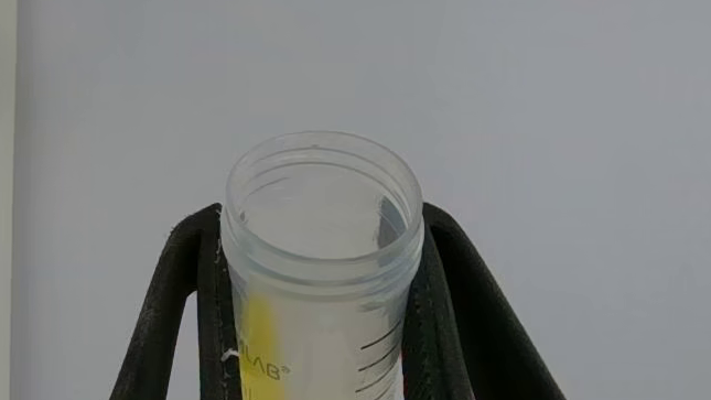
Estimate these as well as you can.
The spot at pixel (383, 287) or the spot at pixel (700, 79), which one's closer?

spot at pixel (383, 287)

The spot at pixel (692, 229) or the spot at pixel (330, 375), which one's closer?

spot at pixel (330, 375)

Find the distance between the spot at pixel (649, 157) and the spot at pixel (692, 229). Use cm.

4.2

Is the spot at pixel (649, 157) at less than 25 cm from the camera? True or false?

False

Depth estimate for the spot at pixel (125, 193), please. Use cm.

38.5

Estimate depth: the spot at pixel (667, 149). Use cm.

39.2

